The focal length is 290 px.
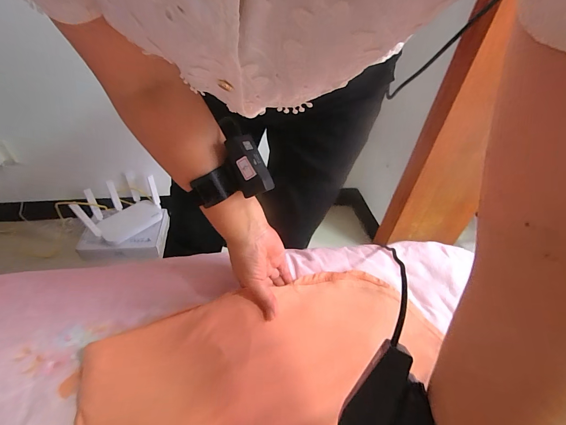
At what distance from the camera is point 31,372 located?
331 millimetres

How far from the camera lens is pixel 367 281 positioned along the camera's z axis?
461 mm

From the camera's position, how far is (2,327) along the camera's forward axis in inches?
14.22

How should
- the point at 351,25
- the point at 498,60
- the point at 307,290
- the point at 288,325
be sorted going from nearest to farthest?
the point at 351,25, the point at 288,325, the point at 307,290, the point at 498,60

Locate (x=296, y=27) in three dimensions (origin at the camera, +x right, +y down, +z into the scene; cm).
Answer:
(0.7, -10.4, 16.0)

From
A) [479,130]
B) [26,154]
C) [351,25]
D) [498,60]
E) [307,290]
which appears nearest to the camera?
[351,25]

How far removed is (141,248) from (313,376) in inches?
34.03

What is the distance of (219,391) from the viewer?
1.050 ft

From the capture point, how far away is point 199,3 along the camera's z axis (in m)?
0.138

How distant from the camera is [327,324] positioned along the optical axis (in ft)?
1.283

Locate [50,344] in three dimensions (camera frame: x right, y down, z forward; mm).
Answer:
(-285, 161, 351)

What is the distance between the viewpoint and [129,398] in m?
0.307

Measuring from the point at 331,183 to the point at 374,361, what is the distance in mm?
330

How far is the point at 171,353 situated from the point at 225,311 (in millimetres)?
76

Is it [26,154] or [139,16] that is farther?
[26,154]

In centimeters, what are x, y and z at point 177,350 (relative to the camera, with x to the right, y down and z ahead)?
(-12.3, 16.0, 34.0)

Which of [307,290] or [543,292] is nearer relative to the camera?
[543,292]

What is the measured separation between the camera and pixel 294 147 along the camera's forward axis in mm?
484

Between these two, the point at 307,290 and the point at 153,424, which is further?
the point at 307,290

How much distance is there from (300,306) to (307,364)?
0.239 feet

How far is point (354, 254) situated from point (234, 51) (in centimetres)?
40.6

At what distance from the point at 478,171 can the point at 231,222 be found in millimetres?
805

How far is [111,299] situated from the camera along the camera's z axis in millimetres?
409
